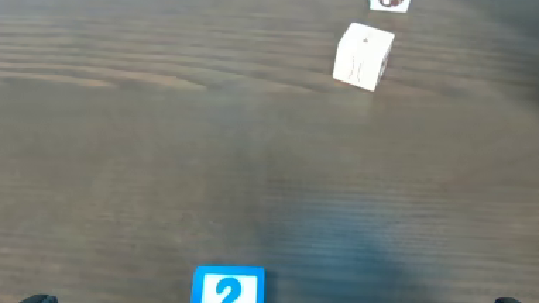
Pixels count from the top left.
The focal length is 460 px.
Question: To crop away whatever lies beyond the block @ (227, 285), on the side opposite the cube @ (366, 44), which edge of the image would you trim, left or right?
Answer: left

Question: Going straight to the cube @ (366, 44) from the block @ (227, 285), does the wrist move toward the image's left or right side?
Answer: right

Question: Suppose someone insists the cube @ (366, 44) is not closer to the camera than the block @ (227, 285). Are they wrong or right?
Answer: right

